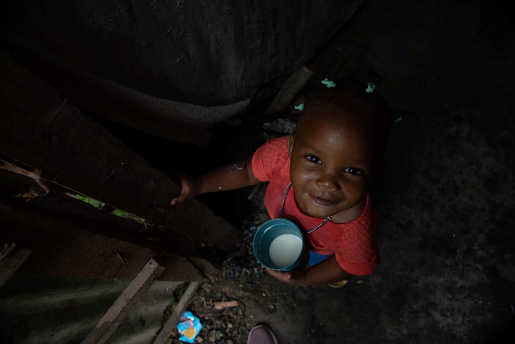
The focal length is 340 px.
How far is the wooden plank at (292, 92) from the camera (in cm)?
90.3
